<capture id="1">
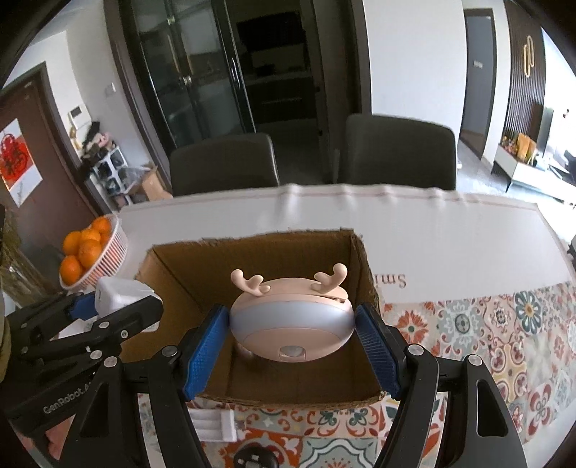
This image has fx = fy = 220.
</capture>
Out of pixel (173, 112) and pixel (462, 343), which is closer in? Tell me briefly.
The closer one is pixel (462, 343).
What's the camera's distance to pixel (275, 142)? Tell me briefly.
Somewhere near 93 in.
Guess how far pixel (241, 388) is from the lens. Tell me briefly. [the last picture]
It's 10 in away.
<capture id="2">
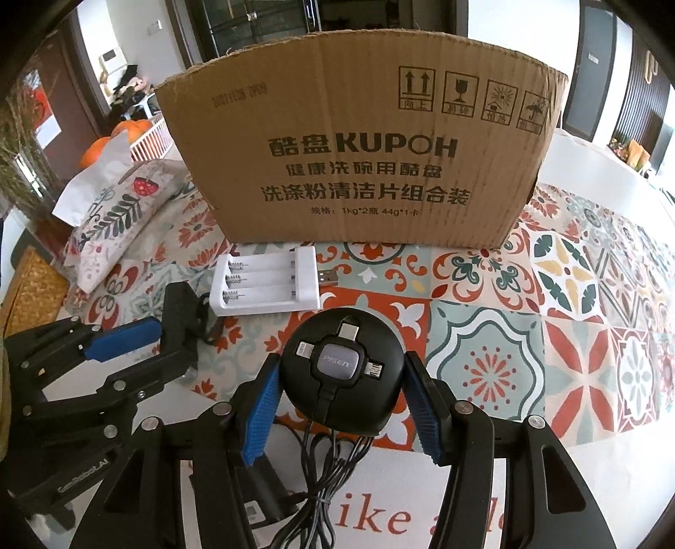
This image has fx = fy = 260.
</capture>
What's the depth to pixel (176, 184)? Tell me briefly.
I'd say 11 in.
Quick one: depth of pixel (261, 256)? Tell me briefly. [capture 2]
Its depth is about 7 in.
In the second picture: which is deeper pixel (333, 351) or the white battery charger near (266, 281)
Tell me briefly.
The white battery charger near (266, 281), by depth.
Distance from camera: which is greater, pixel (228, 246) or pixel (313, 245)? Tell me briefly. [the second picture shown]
The more distant is pixel (228, 246).
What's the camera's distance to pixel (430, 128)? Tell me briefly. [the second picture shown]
Maybe 4 in.
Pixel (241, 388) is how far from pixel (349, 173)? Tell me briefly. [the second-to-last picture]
approx 24 in
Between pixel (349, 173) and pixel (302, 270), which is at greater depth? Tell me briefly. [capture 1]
Pixel (349, 173) sits farther back.
